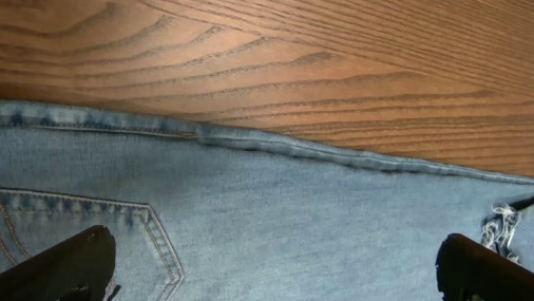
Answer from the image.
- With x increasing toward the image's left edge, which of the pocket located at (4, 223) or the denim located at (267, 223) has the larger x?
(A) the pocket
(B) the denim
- (A)
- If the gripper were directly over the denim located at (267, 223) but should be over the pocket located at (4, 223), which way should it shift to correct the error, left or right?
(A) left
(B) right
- (A)
